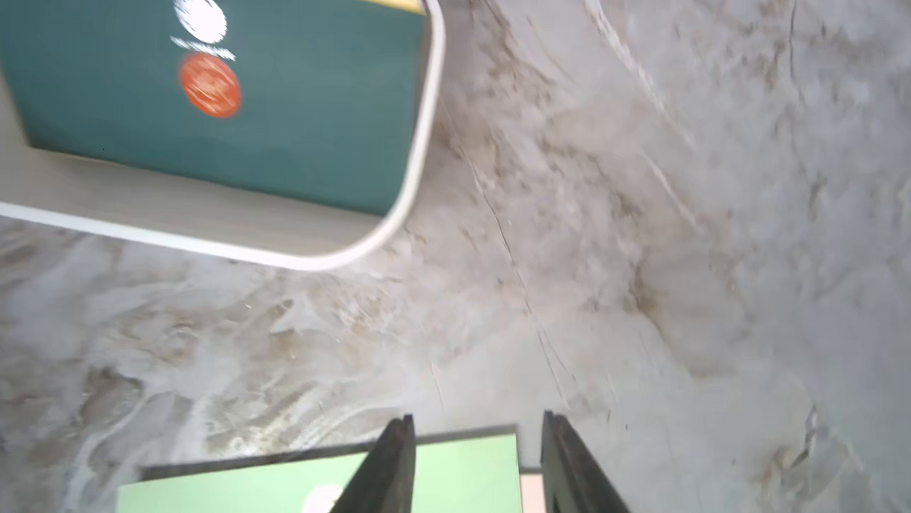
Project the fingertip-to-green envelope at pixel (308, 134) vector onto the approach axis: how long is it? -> 13.8 centimetres
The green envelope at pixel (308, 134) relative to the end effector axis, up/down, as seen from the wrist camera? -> up by 4.3 centimetres
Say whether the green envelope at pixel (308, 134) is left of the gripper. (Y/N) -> Y
